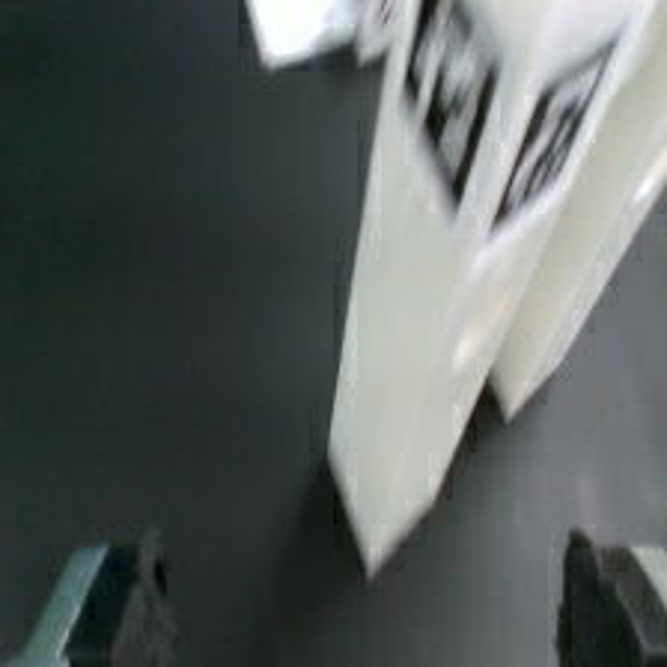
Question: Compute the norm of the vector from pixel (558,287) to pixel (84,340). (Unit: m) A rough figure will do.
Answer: 0.17 m

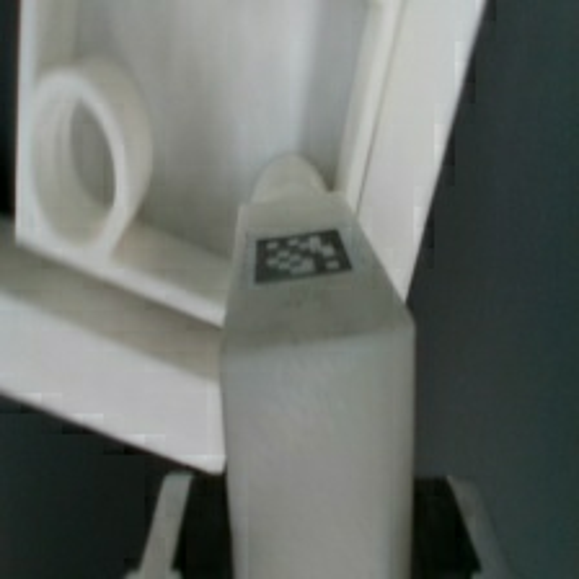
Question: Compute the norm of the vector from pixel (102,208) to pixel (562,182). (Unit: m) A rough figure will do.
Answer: 0.17 m

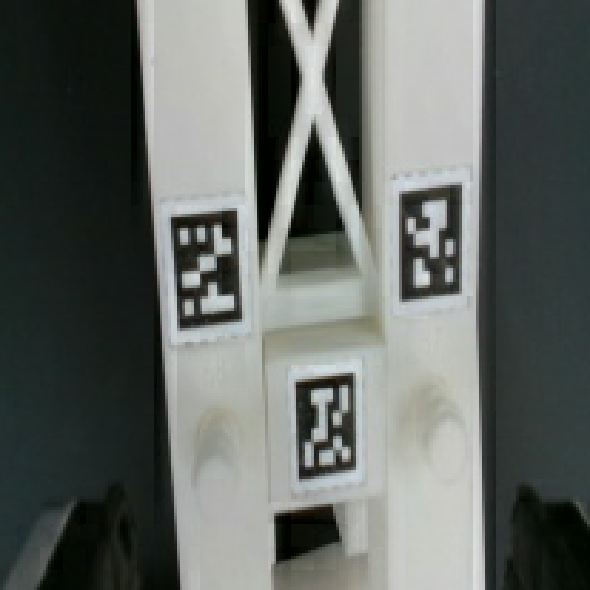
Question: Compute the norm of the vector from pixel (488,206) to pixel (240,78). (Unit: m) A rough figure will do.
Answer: 0.17 m

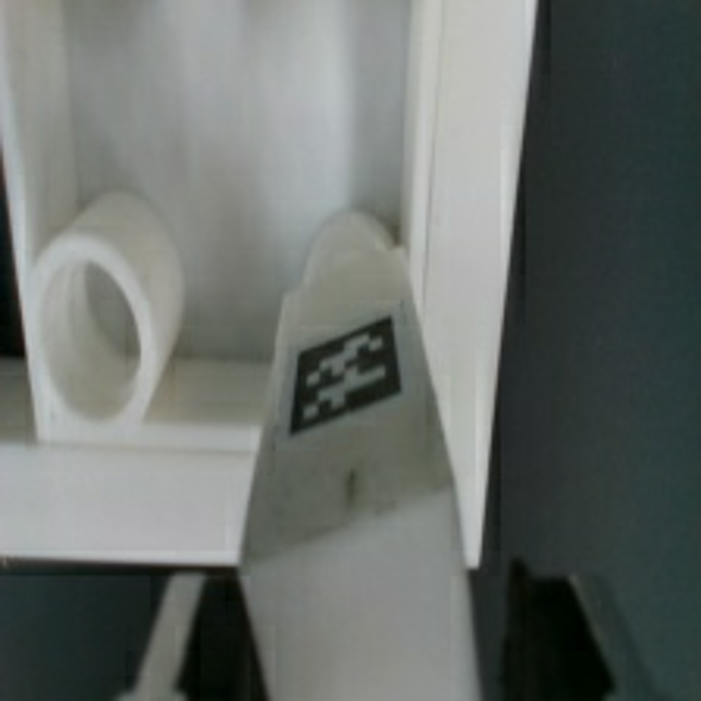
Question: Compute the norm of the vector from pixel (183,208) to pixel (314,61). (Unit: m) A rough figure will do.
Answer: 0.05 m

